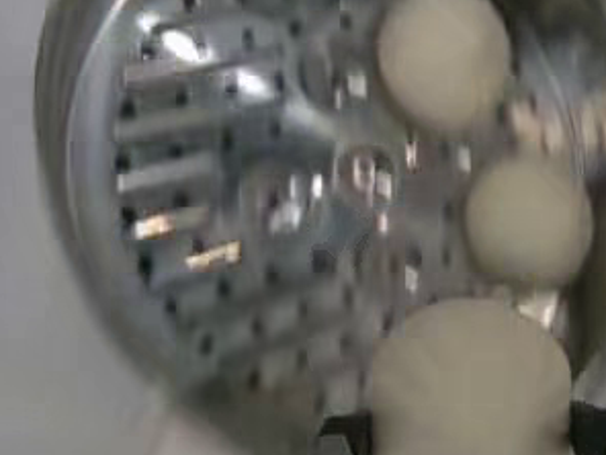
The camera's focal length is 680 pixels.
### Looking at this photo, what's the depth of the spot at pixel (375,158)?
~36.8 centimeters.

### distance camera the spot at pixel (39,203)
~47.0 centimeters.

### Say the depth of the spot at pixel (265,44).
~36.0 centimeters.

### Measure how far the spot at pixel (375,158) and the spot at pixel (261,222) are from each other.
~7.1 centimeters.

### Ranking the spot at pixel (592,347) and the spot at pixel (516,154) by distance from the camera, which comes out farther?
The spot at pixel (516,154).

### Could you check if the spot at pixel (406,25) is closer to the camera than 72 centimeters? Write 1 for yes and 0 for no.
1

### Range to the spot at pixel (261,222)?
~35.1 centimeters.

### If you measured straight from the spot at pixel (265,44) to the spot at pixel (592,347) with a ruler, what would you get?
~22.9 centimeters.

